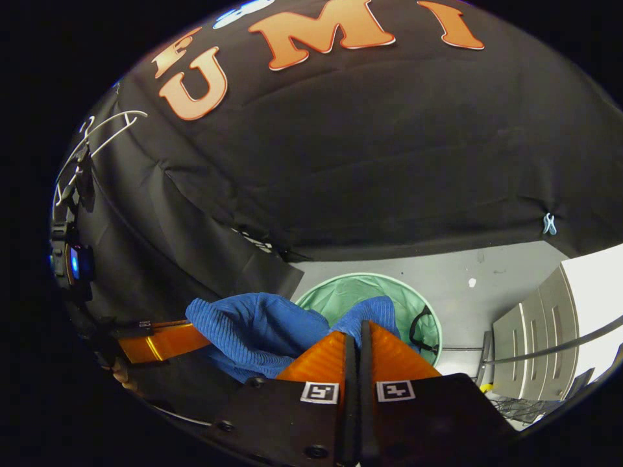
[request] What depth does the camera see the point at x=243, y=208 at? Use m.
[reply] 0.963
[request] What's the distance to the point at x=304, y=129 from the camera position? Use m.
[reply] 0.604
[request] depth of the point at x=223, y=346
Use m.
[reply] 0.131
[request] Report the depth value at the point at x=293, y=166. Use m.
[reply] 0.736
